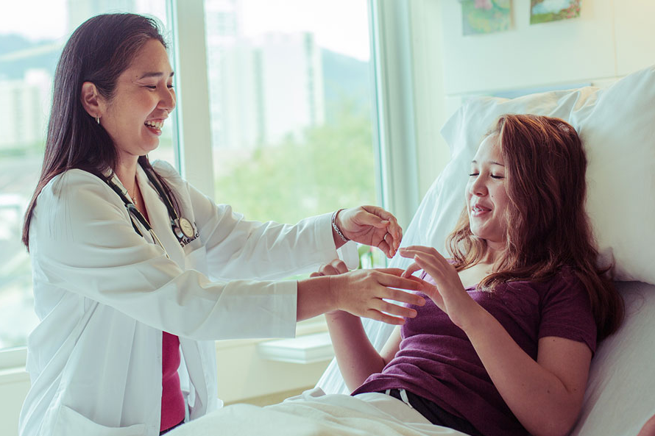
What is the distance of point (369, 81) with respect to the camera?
118 inches

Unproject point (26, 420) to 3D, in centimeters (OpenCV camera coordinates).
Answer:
(-58, 39, 151)

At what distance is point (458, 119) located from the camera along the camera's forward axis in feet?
6.66

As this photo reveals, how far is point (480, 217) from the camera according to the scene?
5.45 feet

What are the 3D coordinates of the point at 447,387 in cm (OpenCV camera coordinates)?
(22, 31, 145)

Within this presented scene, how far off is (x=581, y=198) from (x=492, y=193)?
0.18 meters

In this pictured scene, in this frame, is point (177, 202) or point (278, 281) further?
point (177, 202)

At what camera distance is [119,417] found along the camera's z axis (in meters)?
1.47

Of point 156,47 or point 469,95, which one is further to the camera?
point 469,95

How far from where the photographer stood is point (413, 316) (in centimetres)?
135

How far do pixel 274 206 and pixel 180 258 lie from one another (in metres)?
1.07

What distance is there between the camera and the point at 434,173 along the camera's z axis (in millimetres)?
2886

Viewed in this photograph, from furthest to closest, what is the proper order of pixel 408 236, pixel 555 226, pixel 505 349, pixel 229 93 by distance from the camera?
1. pixel 229 93
2. pixel 408 236
3. pixel 555 226
4. pixel 505 349

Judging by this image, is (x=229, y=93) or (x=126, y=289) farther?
(x=229, y=93)

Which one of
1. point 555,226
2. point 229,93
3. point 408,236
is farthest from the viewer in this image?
point 229,93

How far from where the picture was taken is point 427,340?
5.13ft

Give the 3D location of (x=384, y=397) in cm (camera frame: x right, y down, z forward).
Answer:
(11, 33, 145)

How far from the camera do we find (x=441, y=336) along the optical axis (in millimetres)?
1544

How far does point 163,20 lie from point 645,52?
1.49m

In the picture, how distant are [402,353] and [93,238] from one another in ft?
2.15

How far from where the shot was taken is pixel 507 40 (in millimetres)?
2558

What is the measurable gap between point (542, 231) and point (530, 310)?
0.63ft

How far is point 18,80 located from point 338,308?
139cm
